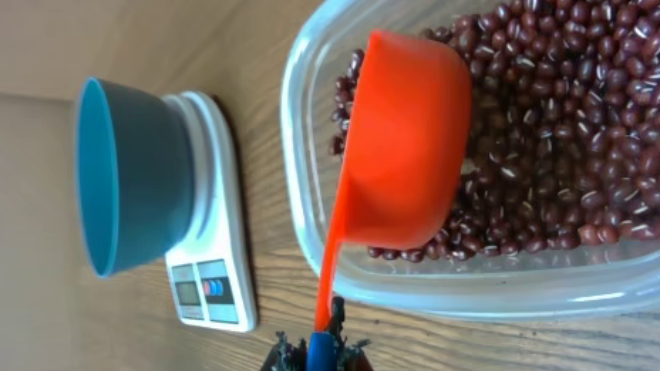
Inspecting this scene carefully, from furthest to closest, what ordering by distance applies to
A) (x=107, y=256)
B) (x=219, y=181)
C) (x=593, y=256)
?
(x=107, y=256)
(x=219, y=181)
(x=593, y=256)

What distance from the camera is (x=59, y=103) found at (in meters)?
1.079

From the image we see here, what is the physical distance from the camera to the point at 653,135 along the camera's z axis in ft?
0.439

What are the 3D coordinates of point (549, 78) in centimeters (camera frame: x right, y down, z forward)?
(7.6, -3.7, 15.9)

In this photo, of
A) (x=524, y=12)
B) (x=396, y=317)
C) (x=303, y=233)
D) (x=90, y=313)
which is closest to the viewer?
(x=524, y=12)

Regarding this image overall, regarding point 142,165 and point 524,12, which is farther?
point 142,165

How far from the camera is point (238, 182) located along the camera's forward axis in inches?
15.47

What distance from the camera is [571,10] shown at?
156 mm

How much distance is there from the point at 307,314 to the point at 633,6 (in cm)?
25.6

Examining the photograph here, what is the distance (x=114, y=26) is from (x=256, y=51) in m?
0.482

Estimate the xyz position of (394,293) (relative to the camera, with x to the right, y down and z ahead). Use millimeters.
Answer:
(22, 36, 154)

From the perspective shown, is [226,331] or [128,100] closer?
[128,100]

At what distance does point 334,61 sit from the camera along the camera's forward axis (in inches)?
7.61

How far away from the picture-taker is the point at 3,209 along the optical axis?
100.2 cm

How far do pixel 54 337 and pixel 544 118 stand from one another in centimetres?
118.9

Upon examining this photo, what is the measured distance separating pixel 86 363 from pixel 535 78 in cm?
114.4

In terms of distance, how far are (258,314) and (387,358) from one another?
15.0cm

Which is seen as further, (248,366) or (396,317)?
(248,366)

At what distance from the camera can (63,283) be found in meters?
1.066

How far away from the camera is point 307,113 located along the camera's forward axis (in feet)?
0.654

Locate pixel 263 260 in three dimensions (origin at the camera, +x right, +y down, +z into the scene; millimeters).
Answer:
(-53, 61, 370)

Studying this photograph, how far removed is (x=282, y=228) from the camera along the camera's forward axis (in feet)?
1.133

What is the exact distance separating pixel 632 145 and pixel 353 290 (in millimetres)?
102
